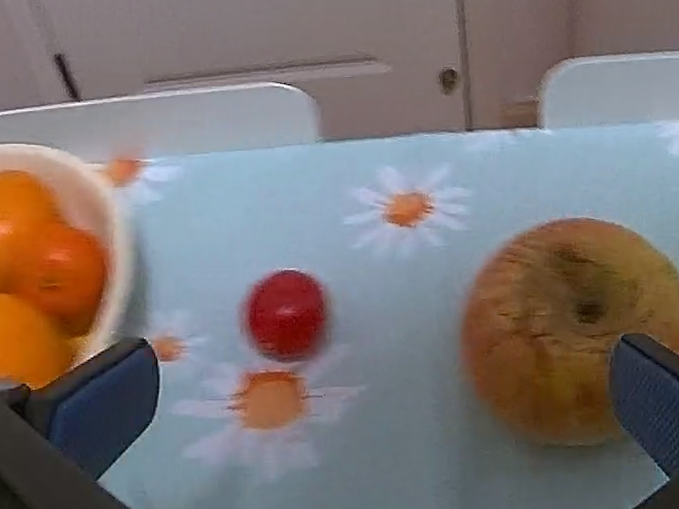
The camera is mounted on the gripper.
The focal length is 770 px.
Asked which side of the red tomato at (285, 313) the brownish fruit at (571, 285) is on, which answer would be a lie, right or left?
Answer:
left
When swapping the red tomato at (285, 313) and the brownish fruit at (571, 285), which object travels toward the right of the frame: the red tomato at (285, 313) or the brownish fruit at (571, 285)?
Answer:
the red tomato
